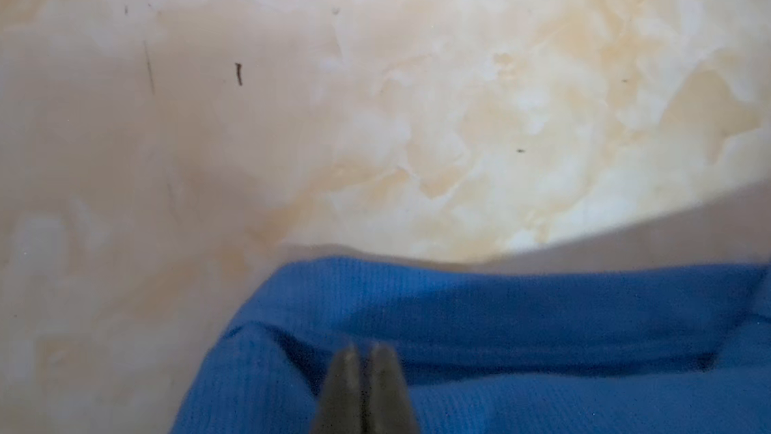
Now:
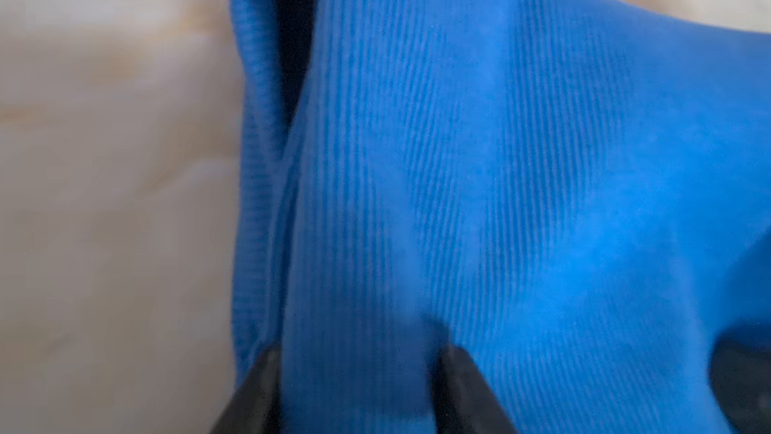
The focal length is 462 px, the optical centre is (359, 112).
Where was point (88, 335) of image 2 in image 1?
out of view
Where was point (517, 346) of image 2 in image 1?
out of view
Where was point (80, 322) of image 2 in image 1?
out of view
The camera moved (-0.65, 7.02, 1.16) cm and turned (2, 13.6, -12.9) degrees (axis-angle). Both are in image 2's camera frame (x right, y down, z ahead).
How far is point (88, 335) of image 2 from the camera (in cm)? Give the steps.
Match in image 1: out of view, so can't triangulate
Depth by eye ≈ 8.9 cm
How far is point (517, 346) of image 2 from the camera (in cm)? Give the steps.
Match in image 1: out of view, so can't triangulate
Depth by eye ≈ 10.8 cm
